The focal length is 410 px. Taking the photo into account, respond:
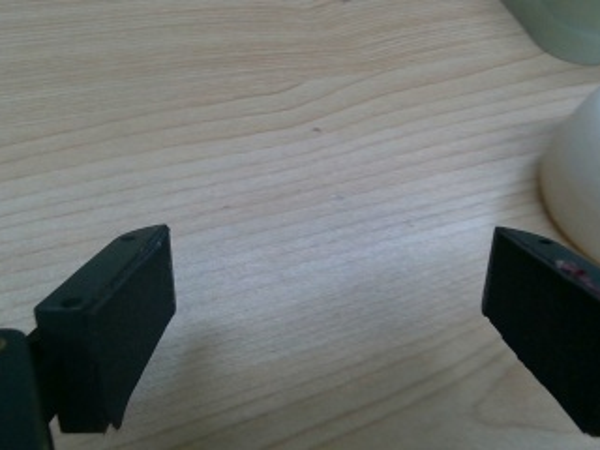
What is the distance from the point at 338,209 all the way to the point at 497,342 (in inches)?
2.45

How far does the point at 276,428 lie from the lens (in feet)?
0.340

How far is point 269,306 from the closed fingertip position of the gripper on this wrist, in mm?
24

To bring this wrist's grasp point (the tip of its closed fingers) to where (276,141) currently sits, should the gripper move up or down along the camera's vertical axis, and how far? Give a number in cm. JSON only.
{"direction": "up", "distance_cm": 3.8}

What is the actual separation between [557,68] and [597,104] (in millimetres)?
72

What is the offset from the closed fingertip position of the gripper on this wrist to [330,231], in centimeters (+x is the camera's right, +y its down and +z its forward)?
(0.3, -0.5, 1.9)

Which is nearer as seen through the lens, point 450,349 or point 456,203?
point 450,349

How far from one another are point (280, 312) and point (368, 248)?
3.5cm

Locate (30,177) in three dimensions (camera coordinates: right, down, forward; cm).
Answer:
(-9.1, -1.6, 13.5)

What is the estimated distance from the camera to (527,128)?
16.1 centimetres

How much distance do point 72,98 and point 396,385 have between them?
152 mm

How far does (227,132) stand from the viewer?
150 mm

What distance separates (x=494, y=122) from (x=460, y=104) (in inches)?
0.59

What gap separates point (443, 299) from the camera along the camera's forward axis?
124 millimetres

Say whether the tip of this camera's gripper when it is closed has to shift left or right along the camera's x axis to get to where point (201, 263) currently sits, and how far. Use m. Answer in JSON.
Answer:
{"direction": "left", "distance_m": 0.037}

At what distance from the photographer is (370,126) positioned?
0.513 feet

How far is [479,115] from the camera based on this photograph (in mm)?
163

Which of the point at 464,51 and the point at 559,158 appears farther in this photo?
the point at 464,51

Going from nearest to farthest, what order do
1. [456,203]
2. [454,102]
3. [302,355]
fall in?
[302,355] → [456,203] → [454,102]

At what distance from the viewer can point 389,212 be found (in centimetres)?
13.8

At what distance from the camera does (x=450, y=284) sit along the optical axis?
0.126 meters

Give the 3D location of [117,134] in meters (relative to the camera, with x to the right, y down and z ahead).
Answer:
(-0.067, -0.033, 0.146)

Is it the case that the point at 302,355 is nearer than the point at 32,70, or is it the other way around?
the point at 302,355

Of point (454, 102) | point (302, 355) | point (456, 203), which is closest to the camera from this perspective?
point (302, 355)

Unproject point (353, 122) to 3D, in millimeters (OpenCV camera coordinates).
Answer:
(20, -39, 157)

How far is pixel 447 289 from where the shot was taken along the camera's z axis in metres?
0.125
